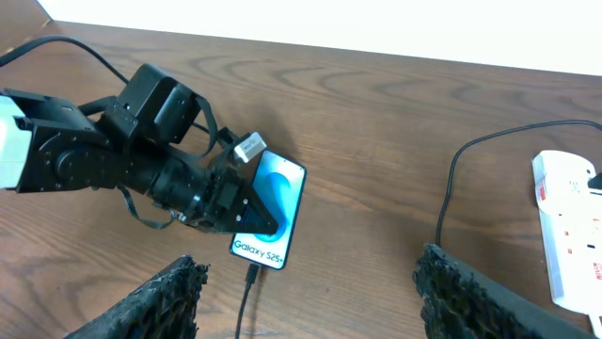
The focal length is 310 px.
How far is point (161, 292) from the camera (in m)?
0.076
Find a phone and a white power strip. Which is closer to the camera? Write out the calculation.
Phone: pixel (278, 180), depth ~ 45.9 cm
White power strip: pixel (569, 202), depth ~ 34.8 cm
Comparison: 34.8 < 45.9
Closer: white power strip
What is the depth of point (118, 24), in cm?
78.2
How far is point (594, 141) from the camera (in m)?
0.452
